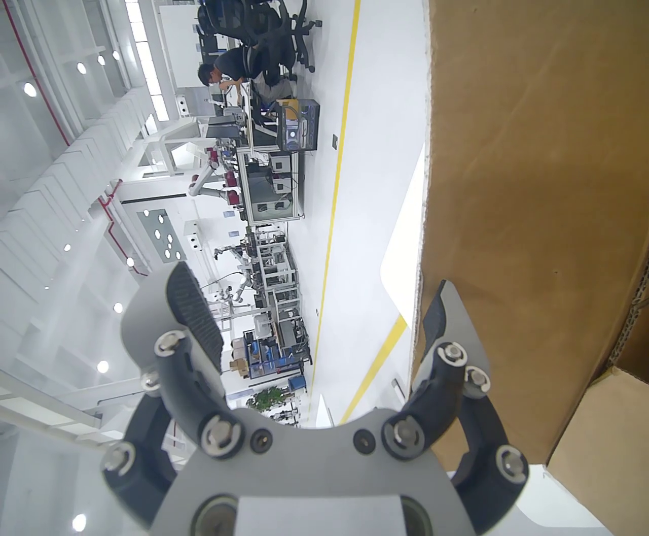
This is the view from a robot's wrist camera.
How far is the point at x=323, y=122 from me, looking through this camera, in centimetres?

~238.6 centimetres.

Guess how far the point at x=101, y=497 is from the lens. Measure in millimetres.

~4396 millimetres.

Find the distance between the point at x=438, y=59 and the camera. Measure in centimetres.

~8.3 centimetres.

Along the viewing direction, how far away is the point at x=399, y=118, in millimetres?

~1367 millimetres.

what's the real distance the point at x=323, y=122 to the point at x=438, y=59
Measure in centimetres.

~269.4 centimetres.

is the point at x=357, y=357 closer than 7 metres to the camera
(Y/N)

Y.

